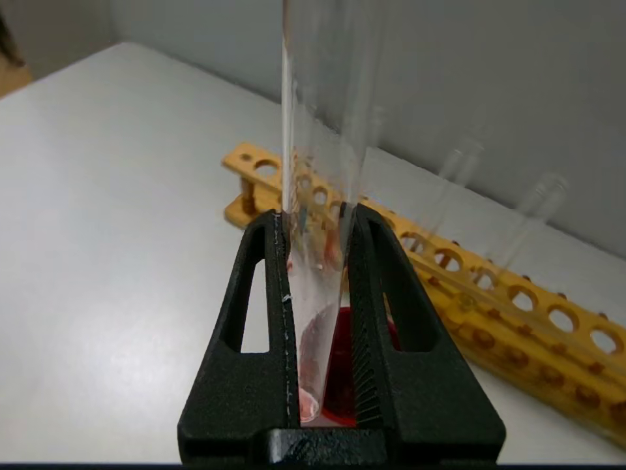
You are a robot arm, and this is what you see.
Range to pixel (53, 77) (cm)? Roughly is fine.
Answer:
60 centimeters
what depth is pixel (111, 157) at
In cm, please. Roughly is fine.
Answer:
50 centimeters
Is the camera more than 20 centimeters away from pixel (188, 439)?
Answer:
nope
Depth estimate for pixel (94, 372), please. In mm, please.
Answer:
330 millimeters
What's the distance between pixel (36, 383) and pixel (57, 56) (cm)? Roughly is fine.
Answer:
81 centimeters
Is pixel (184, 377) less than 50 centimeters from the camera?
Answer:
yep
